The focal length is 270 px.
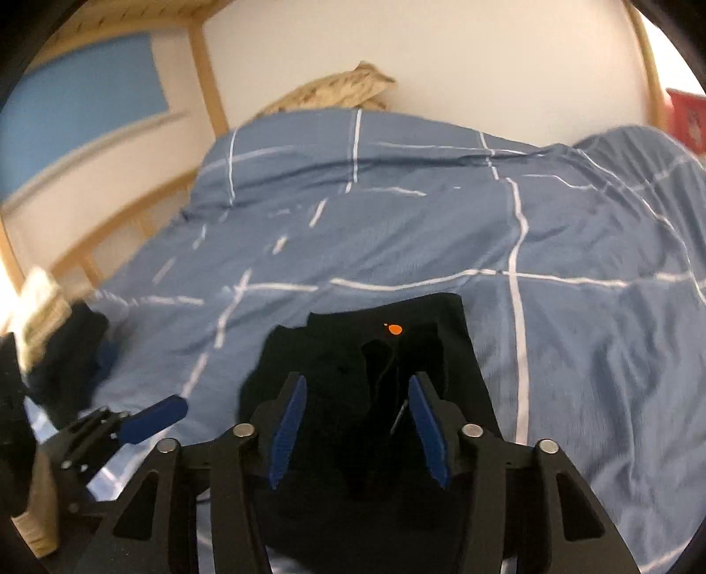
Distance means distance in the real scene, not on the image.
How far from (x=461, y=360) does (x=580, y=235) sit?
0.255 metres

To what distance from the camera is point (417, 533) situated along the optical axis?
110 millimetres

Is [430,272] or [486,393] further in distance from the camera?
[430,272]

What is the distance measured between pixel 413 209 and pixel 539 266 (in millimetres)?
165

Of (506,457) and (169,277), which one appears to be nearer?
(506,457)

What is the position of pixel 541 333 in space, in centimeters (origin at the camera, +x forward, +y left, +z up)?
(19.3, -15.8, -2.5)

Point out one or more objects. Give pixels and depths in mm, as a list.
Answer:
- patterned pillow [340, 91]: 528 mm

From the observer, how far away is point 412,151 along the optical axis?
1.808 ft

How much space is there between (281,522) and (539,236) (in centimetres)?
36.0

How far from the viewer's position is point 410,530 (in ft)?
0.367

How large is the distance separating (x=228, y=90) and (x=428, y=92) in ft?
2.963

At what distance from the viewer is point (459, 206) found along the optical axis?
311 millimetres

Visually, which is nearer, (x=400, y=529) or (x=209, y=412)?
(x=400, y=529)

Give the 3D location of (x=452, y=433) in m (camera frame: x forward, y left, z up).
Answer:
(0.075, -0.030, -0.041)

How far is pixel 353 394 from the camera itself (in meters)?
0.178

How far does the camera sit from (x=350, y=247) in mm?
305

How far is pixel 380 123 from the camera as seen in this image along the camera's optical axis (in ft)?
1.812

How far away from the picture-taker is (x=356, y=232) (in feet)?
1.056
